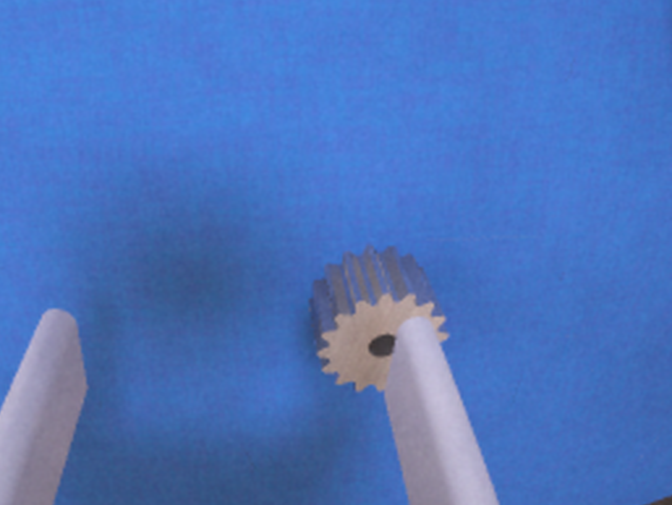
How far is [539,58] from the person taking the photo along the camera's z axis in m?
0.129

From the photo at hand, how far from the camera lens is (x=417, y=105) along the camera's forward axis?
131 mm

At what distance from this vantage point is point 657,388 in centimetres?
20.6

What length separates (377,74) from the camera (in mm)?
125

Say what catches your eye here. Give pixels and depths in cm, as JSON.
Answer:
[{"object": "gear", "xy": [369, 312], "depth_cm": 13.5}]

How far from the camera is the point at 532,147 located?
0.141 meters

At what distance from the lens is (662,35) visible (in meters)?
0.131

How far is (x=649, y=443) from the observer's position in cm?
22.7

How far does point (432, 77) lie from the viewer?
12.8 cm
